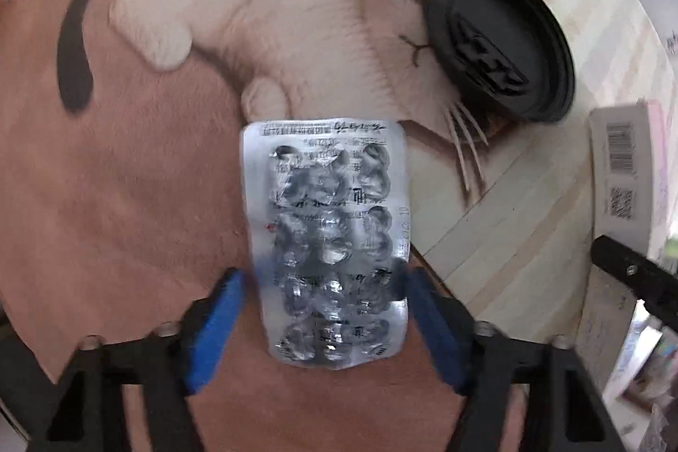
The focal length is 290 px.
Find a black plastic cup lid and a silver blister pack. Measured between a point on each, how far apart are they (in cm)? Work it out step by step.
Black plastic cup lid: pixel (497, 39), depth ≈ 11.0 cm
Silver blister pack: pixel (327, 233), depth ≈ 10.6 cm
Gap in the image plane ≈ 12.4 cm
Depth gap = 11.0 - 10.6 = 0.4 cm
Distance = √(gap in the image plane² + depth gap²) = √(12.4² + 0.4²) = 12.4 cm
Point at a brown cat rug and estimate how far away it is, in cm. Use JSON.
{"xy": [87, 205], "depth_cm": 11.0}
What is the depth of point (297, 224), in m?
0.106
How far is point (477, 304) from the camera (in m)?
0.118
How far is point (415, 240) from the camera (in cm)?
11.5
